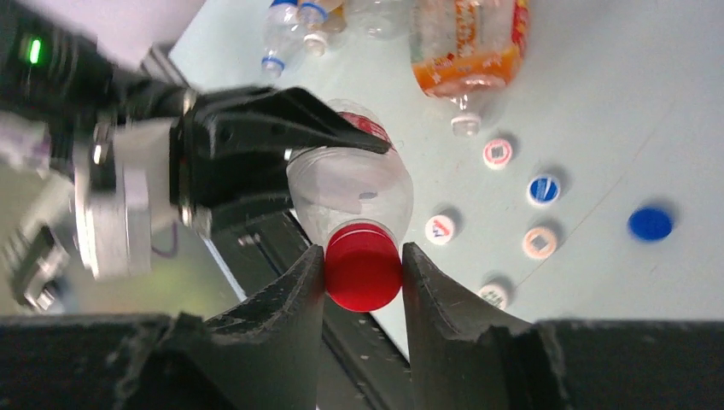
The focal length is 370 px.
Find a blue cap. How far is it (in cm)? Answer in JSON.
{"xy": [650, 221], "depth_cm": 31.5}
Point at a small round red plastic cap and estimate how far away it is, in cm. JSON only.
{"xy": [363, 265], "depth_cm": 13.6}
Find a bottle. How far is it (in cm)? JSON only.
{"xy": [350, 184], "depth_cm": 20.3}
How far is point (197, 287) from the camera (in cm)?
53.6
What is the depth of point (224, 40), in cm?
59.7
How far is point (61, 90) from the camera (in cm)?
18.8
